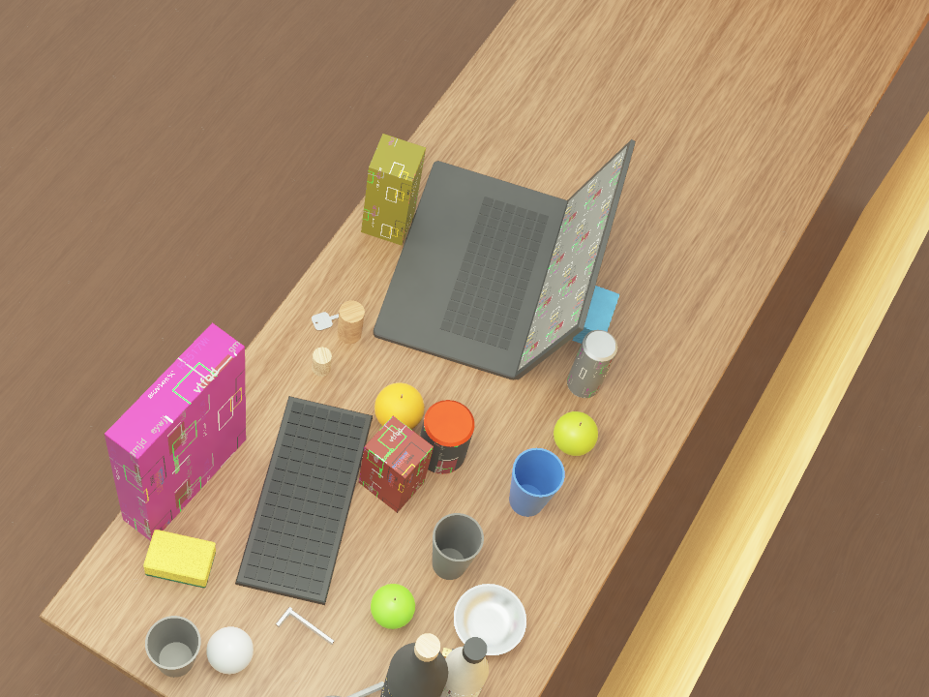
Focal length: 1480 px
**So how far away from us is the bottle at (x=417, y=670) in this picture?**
about 1.82 meters

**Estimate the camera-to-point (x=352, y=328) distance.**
about 2.25 meters

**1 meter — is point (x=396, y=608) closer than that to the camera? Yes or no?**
no

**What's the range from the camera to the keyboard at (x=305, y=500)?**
about 2.15 meters

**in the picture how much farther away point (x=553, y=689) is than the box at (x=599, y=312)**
about 0.54 meters

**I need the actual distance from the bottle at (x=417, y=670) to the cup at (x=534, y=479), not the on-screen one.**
about 0.46 meters

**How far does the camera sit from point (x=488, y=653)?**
about 2.06 meters

